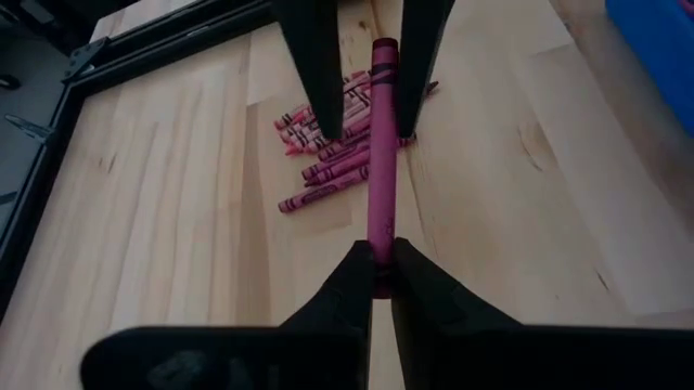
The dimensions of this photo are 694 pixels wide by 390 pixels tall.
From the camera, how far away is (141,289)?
28.1cm

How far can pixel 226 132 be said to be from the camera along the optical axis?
332 mm

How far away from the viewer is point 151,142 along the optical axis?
366 mm

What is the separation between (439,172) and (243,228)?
0.507 feet

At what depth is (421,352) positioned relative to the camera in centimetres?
7.0

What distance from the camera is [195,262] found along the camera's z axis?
0.276 metres

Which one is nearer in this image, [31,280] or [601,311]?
[601,311]

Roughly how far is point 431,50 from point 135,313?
0.952 feet

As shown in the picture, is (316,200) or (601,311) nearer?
(601,311)

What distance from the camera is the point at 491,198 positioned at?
222 mm

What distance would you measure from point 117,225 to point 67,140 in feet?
0.594

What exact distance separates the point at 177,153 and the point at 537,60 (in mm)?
324

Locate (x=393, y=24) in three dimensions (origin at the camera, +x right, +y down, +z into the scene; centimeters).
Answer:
(4.1, -16.2, 32.5)

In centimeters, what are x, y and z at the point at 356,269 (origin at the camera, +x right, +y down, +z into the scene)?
(0.2, 1.7, 8.3)

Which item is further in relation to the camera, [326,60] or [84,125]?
[84,125]

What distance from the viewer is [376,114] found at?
0.107m

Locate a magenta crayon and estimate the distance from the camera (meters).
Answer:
(381,163), 0.106 meters

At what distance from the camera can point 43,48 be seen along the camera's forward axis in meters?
2.727
